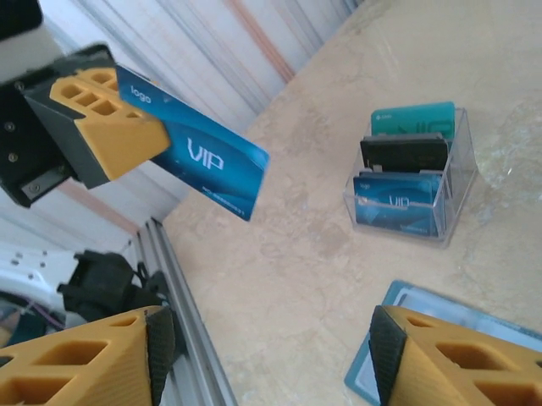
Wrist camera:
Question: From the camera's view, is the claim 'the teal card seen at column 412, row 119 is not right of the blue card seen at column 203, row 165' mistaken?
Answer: yes

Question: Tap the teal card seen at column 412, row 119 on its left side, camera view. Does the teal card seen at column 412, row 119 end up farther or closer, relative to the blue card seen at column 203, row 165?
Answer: farther

